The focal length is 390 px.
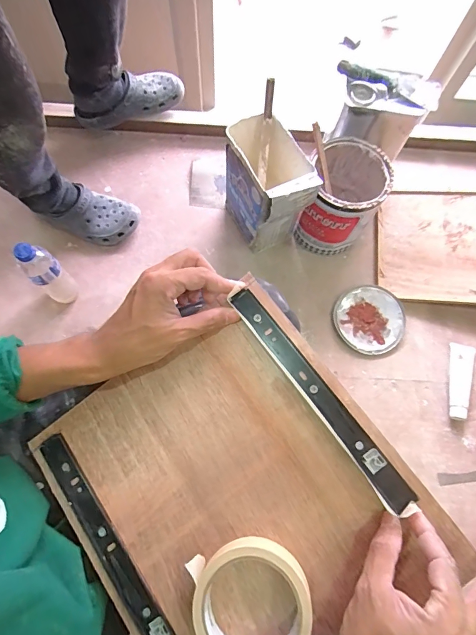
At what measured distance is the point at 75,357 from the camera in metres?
0.35

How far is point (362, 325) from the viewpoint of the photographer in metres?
0.84

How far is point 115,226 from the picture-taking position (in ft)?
2.75

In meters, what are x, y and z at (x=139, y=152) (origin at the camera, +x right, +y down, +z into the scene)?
(-0.231, -0.388, 0.926)

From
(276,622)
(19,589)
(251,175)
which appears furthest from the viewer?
(251,175)

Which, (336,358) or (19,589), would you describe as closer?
(19,589)

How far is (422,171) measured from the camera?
89.8 cm

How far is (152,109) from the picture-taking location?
88.0cm

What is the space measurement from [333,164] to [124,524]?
0.74 meters

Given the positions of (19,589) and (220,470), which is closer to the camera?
(19,589)

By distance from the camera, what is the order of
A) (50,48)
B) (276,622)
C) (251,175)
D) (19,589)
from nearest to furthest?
(19,589) → (276,622) → (251,175) → (50,48)

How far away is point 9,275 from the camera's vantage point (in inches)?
32.26

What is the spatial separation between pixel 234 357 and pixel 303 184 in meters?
0.41

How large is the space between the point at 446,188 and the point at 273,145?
433 mm

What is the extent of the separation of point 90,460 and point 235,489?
14.1 centimetres

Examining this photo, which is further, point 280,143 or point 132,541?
point 280,143

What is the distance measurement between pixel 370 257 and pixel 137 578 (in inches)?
29.24

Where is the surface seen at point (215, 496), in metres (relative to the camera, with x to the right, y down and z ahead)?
(-0.021, 0.163, 0.358)

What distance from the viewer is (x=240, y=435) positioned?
366 millimetres

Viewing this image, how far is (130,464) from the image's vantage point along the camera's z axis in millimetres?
374

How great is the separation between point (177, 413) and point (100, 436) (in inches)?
3.08

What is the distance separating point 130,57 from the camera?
3.911ft

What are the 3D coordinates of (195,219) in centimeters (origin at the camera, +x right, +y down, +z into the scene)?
(-9.7, -22.1, 89.2)
